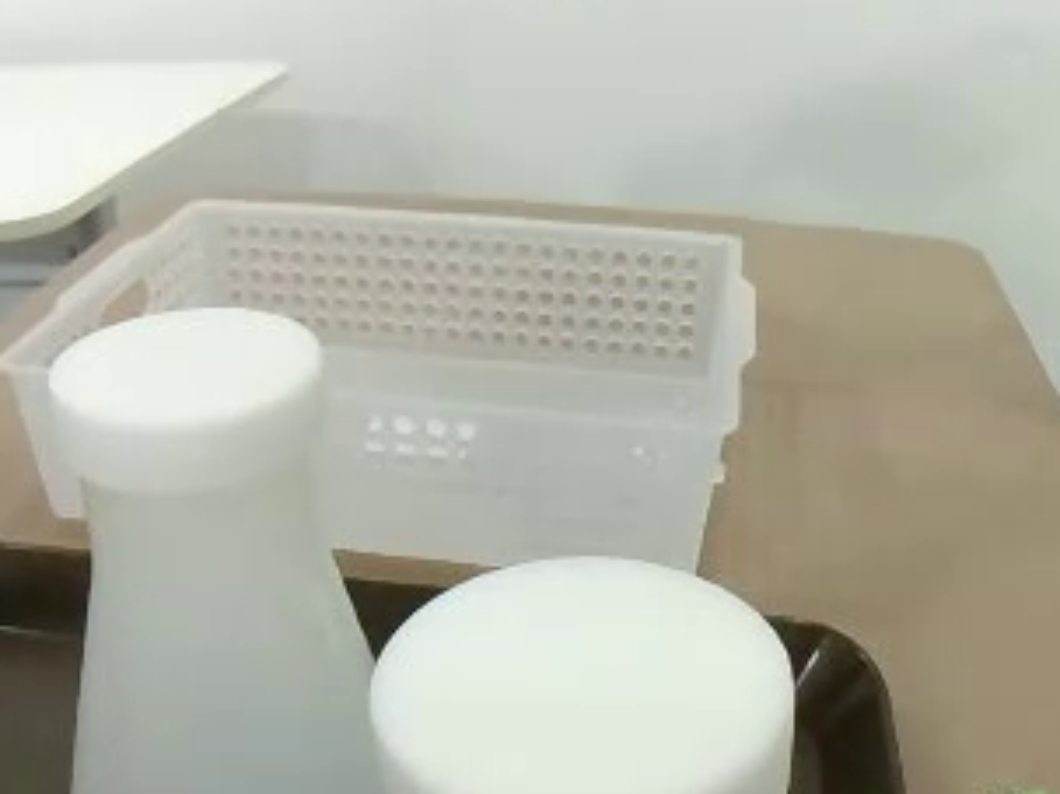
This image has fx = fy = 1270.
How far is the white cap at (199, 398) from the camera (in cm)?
22.4
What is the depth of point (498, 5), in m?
1.421
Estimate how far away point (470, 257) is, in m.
0.626
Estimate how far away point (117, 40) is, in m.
1.474
